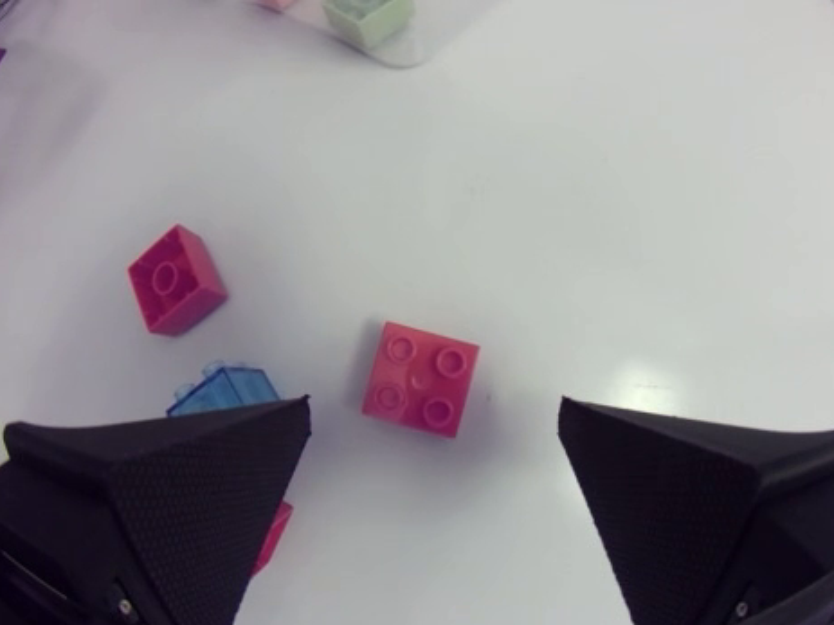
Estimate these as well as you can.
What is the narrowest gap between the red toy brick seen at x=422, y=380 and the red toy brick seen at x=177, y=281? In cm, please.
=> 6.4
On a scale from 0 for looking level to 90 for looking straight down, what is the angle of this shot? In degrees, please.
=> 81
